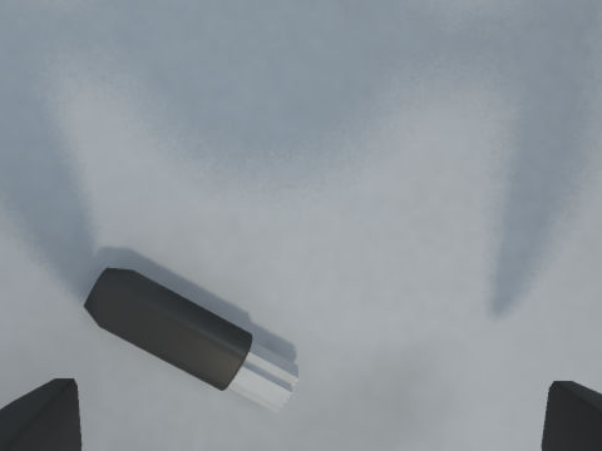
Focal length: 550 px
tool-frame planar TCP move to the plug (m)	left 0.029, then up 0.008
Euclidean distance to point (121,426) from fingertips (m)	0.068
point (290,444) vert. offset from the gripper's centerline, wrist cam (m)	down 0.031
